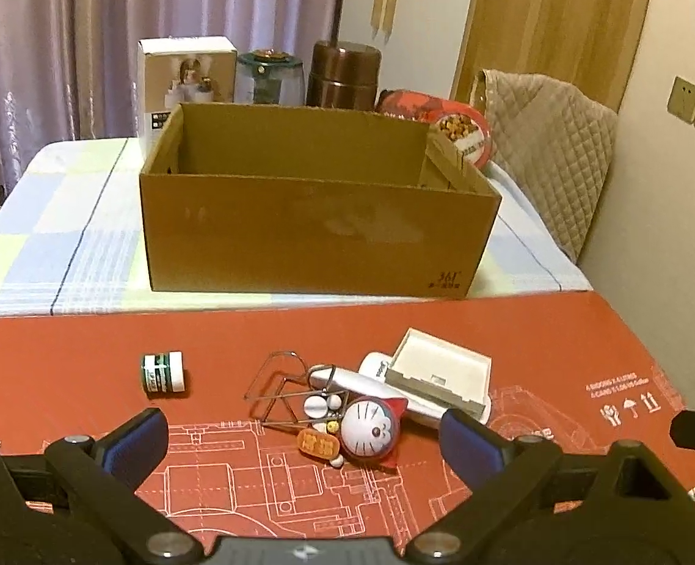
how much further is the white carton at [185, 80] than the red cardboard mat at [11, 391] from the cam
About 26.8 centimetres.
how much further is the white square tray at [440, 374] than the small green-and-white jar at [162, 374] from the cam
About 6.5 centimetres.
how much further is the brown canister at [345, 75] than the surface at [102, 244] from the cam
About 18.4 centimetres.
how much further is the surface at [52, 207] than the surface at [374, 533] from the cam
About 23.5 centimetres.
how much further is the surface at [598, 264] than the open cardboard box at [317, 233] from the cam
About 66.1 centimetres.
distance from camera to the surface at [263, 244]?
About 40.9 centimetres.
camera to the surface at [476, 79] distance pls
About 80.1 centimetres.
